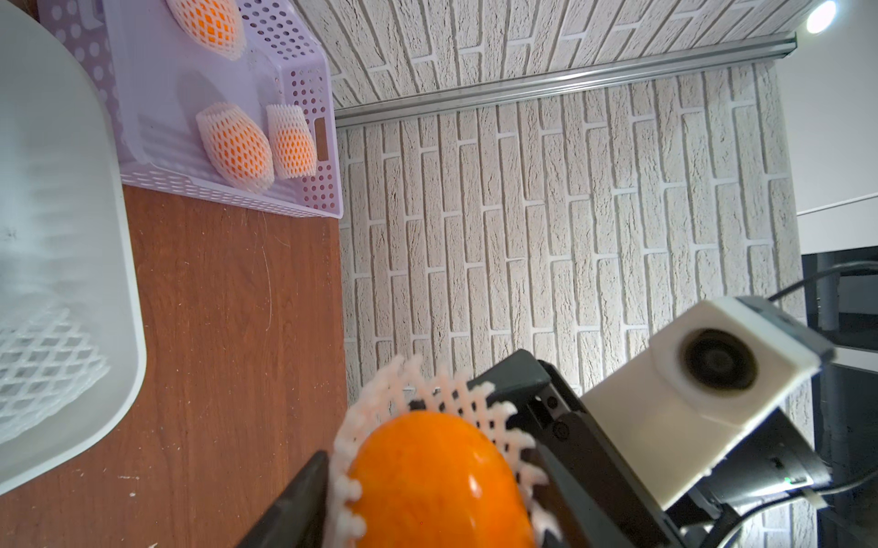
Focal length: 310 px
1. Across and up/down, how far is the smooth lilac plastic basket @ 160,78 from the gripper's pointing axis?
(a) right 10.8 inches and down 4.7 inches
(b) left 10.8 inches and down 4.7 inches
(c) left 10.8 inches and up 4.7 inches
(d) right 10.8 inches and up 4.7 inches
c
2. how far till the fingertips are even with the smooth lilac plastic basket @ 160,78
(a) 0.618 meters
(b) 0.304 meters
b
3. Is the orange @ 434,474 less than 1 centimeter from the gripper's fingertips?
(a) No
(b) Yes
a
